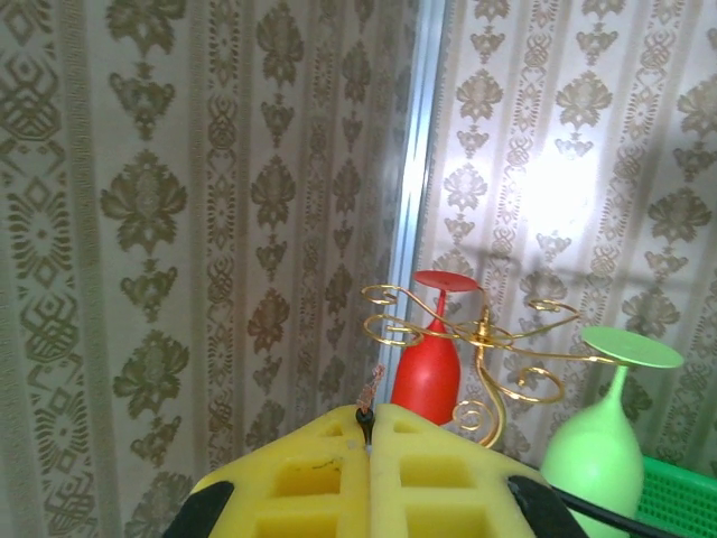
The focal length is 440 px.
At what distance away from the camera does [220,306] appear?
1.297 feet

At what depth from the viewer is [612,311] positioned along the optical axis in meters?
0.62

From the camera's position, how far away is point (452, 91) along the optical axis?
65.7 centimetres

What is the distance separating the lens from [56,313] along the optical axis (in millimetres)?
268

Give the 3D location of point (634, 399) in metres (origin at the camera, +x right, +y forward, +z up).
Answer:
(0.394, 0.626, -0.188)

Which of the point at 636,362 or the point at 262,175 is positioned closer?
the point at 636,362

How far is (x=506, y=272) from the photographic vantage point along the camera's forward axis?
676mm

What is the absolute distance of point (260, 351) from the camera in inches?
18.22

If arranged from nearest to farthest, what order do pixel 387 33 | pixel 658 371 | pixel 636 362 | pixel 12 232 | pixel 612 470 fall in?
1. pixel 12 232
2. pixel 636 362
3. pixel 612 470
4. pixel 387 33
5. pixel 658 371

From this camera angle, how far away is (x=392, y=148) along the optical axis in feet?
2.10

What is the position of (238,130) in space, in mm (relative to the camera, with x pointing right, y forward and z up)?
(-105, 369, 118)

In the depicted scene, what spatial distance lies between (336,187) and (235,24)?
220 millimetres

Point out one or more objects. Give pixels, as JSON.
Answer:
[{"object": "black cable", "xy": [368, 413]}]

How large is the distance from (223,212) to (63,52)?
0.16m

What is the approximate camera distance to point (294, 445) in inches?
2.94

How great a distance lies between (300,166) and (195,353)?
21.2 cm

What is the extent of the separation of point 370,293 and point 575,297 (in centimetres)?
30.2

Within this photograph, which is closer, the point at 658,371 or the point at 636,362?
the point at 636,362
